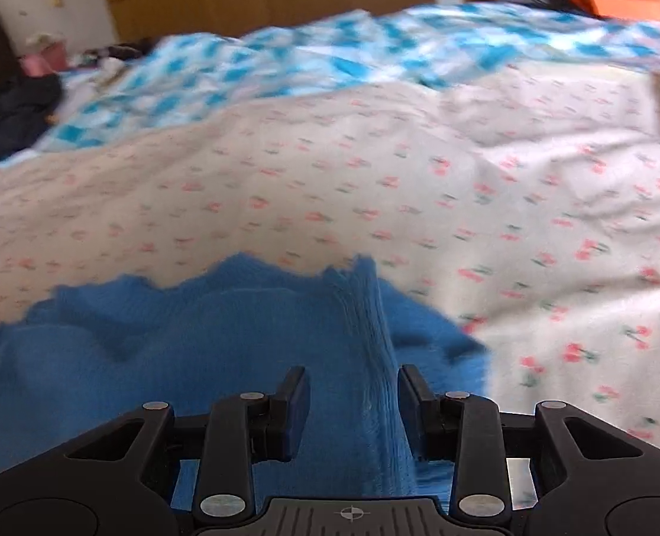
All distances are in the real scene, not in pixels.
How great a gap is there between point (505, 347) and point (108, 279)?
0.31 m

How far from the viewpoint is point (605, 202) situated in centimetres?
28.9

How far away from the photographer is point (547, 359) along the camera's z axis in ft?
0.69

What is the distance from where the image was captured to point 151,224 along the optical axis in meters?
0.39

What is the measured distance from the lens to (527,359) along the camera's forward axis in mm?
217

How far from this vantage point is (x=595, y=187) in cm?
30.3

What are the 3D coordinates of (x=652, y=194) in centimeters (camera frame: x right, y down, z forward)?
(25.7, -6.0, 28.1)

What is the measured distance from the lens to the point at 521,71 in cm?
47.5

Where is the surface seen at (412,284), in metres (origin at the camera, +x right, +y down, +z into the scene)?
(0.051, 0.010, 0.269)

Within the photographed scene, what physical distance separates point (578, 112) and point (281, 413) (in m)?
0.47

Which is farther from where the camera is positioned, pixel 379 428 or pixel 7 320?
pixel 7 320

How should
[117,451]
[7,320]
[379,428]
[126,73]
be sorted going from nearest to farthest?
1. [117,451]
2. [379,428]
3. [7,320]
4. [126,73]

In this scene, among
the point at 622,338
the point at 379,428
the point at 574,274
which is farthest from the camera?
the point at 574,274

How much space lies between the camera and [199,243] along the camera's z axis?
347mm

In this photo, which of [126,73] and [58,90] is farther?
[126,73]

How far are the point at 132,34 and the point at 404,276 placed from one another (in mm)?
2344

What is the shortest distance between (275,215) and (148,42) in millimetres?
1633

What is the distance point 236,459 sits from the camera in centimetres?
6.8

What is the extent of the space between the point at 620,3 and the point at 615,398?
1.03m

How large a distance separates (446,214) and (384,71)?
0.38 m

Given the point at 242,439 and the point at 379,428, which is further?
the point at 379,428

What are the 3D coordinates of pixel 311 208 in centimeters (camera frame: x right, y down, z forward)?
(-1.4, -4.7, 34.8)

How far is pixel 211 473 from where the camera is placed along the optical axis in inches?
2.54
